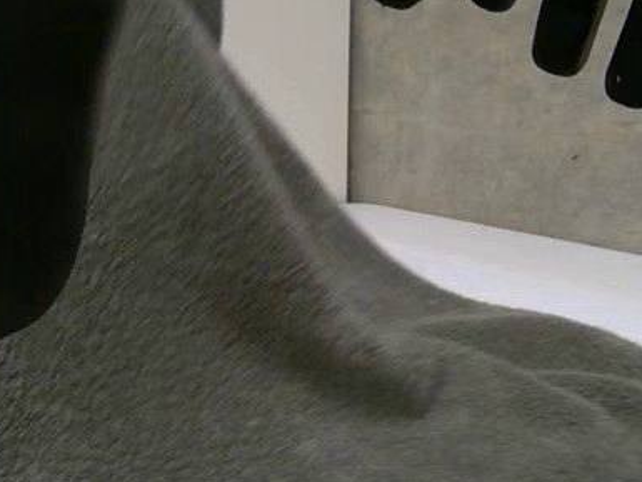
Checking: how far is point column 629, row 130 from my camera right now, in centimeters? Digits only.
69.1
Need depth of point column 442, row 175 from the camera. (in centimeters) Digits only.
88.6
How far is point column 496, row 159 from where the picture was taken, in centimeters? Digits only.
81.9
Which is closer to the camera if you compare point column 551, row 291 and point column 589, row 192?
point column 551, row 291
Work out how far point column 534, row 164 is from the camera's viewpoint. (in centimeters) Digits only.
78.2
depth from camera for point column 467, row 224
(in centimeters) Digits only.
85.0
